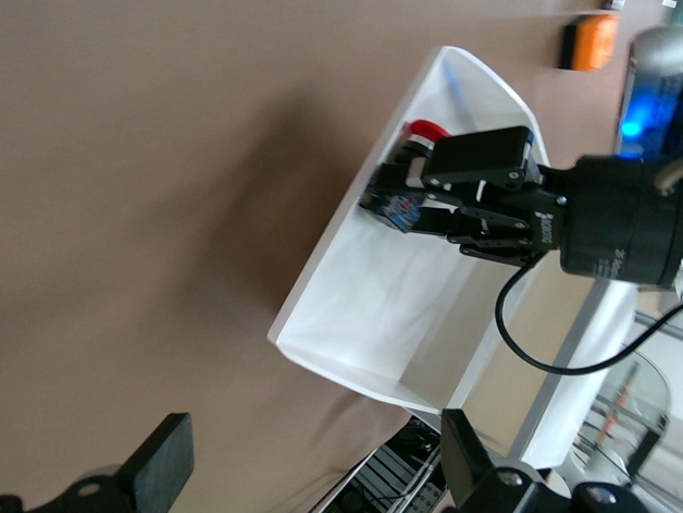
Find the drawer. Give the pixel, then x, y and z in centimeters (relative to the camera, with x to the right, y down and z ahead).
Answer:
(364, 321), at (2.2, 6.2, 39.9)

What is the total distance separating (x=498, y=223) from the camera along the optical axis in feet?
0.957

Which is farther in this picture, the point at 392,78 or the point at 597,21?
the point at 597,21

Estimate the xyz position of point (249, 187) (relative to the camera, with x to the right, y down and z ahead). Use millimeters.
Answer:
(-90, -67, 413)

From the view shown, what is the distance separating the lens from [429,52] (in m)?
0.529

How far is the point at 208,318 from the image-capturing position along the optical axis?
43.4cm

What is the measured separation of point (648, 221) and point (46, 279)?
1.334 ft

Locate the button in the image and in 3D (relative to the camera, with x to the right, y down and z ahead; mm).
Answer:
(430, 130), at (68, -97, 323)

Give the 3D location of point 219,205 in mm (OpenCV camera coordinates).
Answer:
(-115, -48, 397)

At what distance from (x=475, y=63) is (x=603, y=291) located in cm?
22.4

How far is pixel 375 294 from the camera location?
399 mm

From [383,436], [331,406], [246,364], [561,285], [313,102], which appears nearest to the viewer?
[561,285]

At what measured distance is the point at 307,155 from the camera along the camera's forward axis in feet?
1.476

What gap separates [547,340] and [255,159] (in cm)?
32.0

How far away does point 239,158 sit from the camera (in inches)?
15.54

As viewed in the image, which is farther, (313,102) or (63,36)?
(313,102)

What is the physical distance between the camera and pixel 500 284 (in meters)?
0.435

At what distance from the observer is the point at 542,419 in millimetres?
355

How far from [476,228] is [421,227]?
1.77 inches
